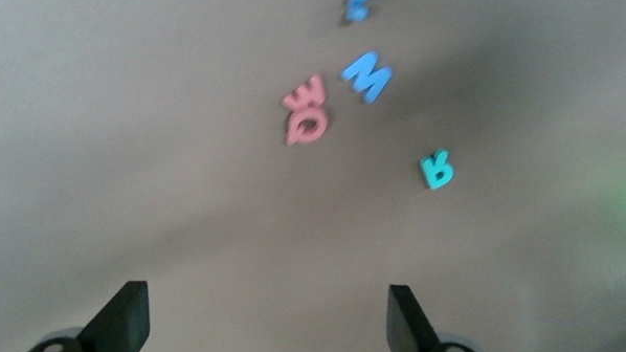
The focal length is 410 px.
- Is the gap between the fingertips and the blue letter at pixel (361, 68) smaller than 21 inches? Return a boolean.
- true
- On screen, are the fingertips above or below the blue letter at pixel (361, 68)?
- below
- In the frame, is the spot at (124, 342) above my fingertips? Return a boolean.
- false
